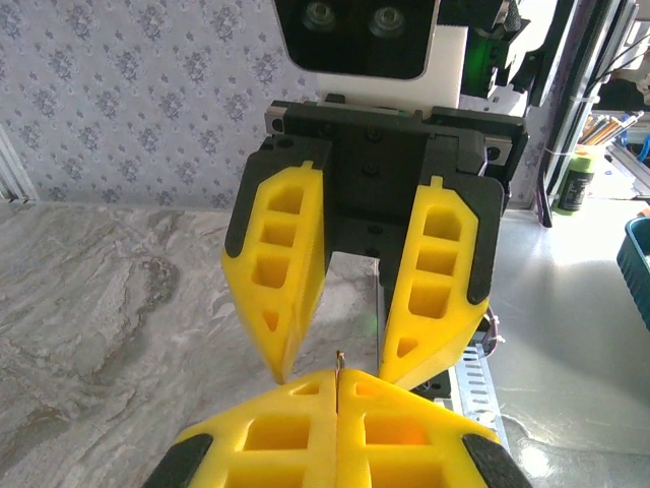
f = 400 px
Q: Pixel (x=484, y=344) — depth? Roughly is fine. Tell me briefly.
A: Approximately 50 centimetres.
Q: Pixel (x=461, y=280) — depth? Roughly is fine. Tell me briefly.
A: Approximately 11 centimetres.
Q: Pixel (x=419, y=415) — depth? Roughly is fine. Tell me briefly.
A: Approximately 7 centimetres.
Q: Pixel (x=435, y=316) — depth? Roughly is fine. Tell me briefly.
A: Approximately 12 centimetres.
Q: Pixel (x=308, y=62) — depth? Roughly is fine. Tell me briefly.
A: Approximately 12 centimetres.
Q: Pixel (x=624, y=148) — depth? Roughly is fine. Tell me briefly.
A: Approximately 93 centimetres.
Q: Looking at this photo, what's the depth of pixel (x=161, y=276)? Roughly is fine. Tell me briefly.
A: 59 centimetres from the camera.
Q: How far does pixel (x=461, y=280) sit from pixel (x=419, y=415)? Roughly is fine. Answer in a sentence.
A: I get 5 centimetres.
